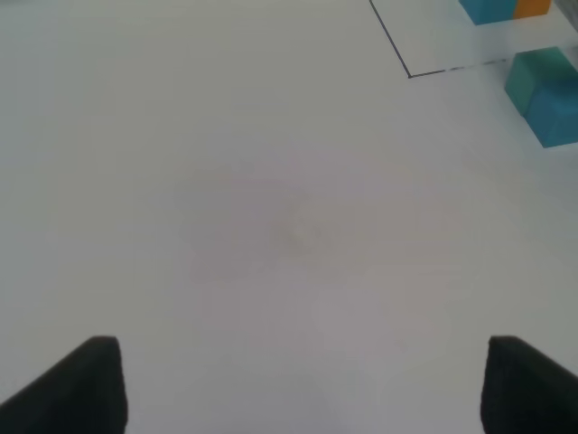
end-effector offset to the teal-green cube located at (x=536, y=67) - Right 0.21 m / up 0.01 m / forward 0.39 m.
